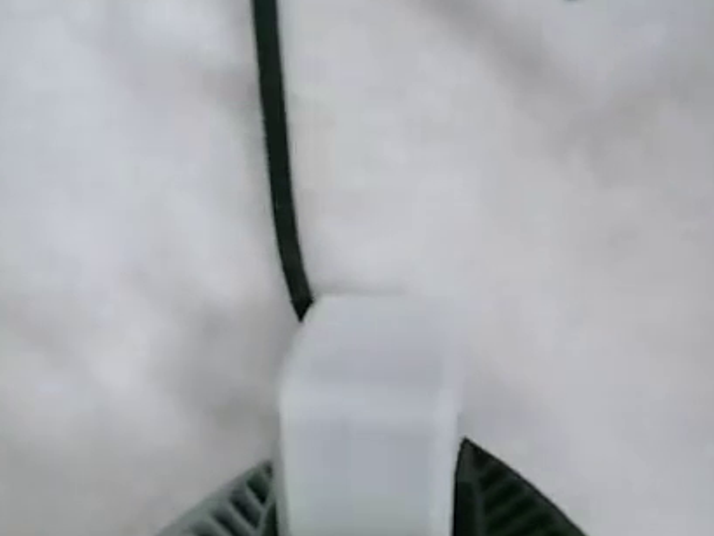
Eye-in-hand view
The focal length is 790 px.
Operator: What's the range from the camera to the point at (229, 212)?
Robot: Roughly 10.3 cm.
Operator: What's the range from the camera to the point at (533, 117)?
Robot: Roughly 10.0 cm.
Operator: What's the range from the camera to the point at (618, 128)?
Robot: Roughly 10.1 cm.
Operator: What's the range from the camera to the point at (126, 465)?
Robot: Roughly 12.1 cm.
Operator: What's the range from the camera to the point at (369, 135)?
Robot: Roughly 9.9 cm.
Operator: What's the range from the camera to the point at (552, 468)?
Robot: Roughly 12.9 cm.
